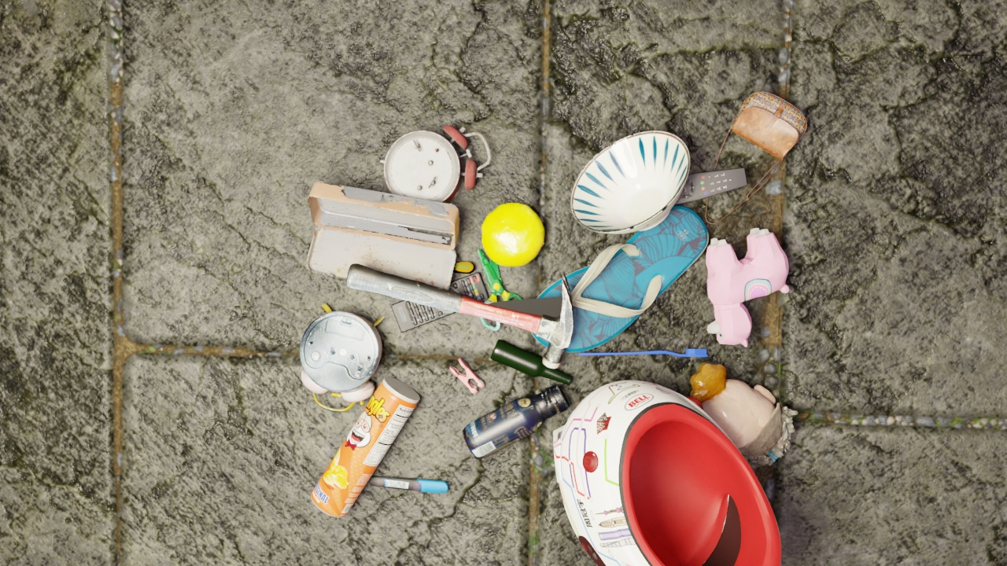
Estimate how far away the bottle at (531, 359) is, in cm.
106.3
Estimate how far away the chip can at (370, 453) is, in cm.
107.3
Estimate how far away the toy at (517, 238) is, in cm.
105.1
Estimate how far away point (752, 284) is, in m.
0.985
